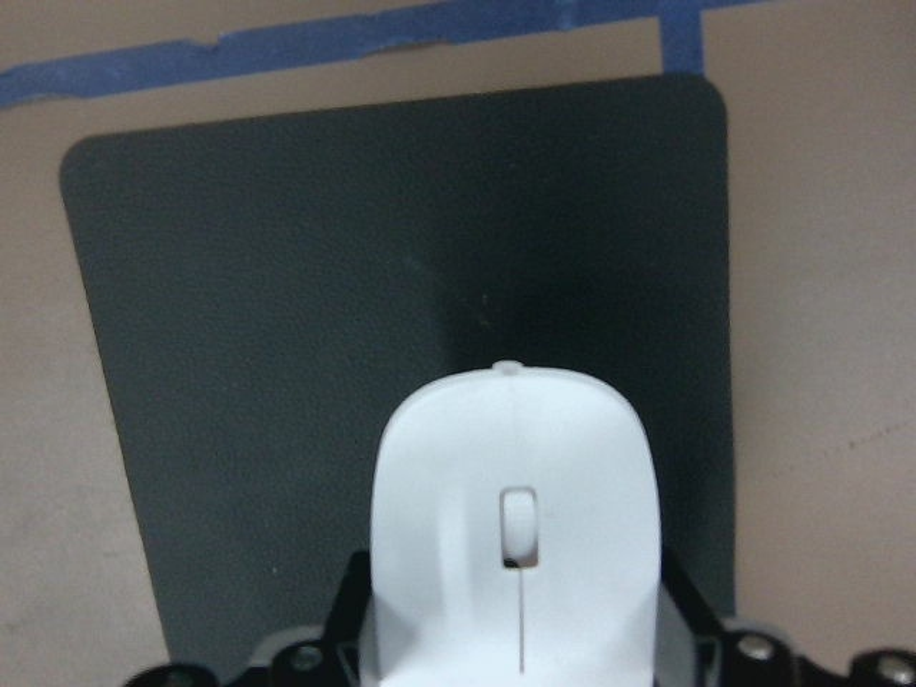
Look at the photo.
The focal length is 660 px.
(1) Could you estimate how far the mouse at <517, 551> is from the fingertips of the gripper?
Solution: 32 millimeters
